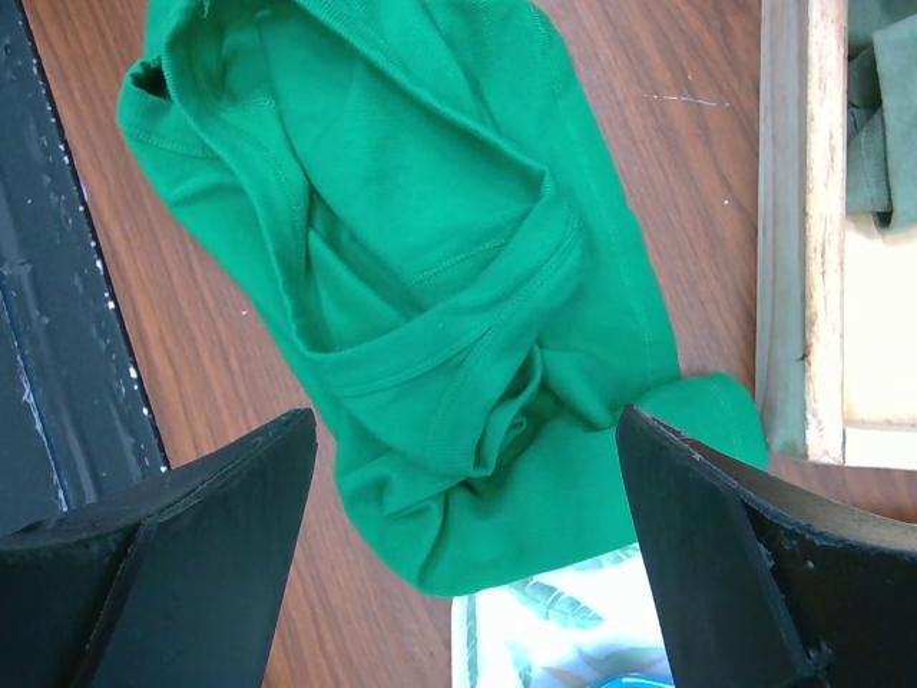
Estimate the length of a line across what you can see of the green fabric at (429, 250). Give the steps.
True size ≈ 20.2 cm
Endpoints: (277, 339), (605, 148)
Size in the image = √((605 − 277)² + (339 − 148)²) = 380 px
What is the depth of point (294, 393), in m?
0.310
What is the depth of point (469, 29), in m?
0.290
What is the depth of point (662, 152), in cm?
29.7
